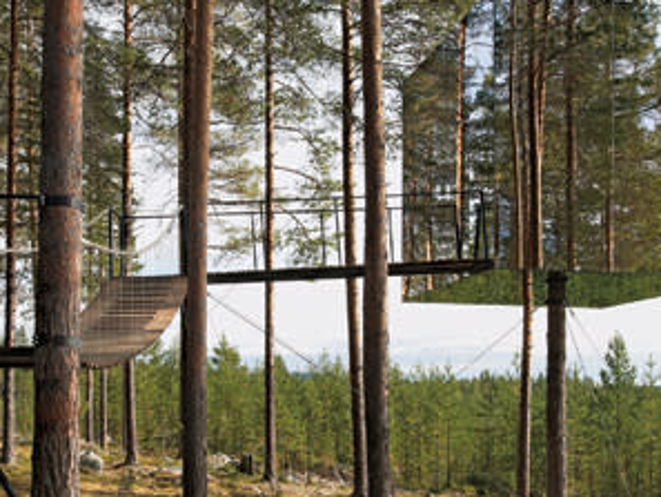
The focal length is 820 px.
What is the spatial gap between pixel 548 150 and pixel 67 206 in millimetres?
8654

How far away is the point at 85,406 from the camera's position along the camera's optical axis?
3343cm

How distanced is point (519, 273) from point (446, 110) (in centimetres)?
257

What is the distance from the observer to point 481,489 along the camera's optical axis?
45.9 metres

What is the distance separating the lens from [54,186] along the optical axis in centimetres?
562

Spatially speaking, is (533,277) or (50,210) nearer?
(50,210)

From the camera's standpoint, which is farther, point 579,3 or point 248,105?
point 248,105

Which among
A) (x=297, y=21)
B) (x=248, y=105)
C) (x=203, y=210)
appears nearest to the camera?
(x=203, y=210)

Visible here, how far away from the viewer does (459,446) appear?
47058mm

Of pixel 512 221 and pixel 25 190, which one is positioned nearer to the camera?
pixel 512 221

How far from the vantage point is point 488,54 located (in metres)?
11.8

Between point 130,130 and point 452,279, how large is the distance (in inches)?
341

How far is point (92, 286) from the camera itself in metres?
21.0

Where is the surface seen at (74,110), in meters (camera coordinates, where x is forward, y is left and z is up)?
(5.79, 1.83, 0.98)

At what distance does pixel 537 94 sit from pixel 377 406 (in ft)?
20.4

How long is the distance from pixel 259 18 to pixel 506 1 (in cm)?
605

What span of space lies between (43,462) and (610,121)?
8.80 metres

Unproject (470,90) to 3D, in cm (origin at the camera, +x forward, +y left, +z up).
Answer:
(1168, -198, 223)

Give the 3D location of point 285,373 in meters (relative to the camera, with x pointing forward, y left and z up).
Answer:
(53.06, 2.92, -8.11)

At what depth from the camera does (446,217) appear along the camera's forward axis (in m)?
11.4

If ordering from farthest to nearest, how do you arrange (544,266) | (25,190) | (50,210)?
(25,190) → (544,266) → (50,210)

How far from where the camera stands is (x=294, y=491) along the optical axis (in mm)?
19397

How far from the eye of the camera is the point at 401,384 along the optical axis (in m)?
53.2
